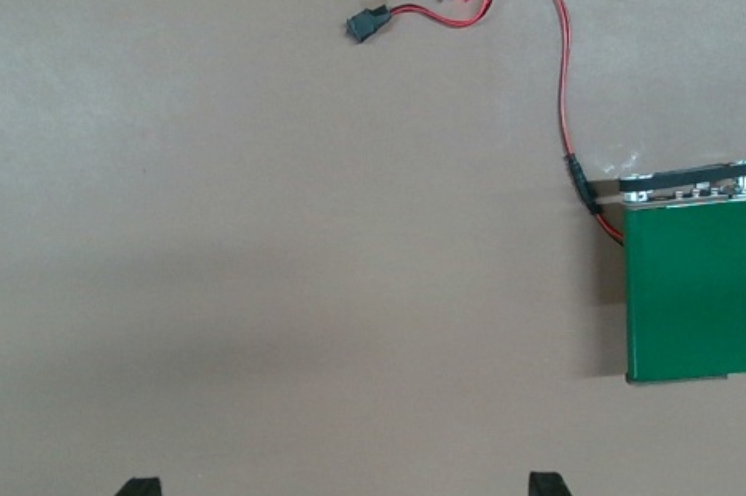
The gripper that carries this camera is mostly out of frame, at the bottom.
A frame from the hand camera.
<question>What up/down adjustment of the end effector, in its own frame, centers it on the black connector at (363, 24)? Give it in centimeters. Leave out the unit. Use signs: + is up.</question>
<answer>22.6</answer>
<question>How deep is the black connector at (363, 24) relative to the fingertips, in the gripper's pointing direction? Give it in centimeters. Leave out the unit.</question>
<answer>38.1</answer>
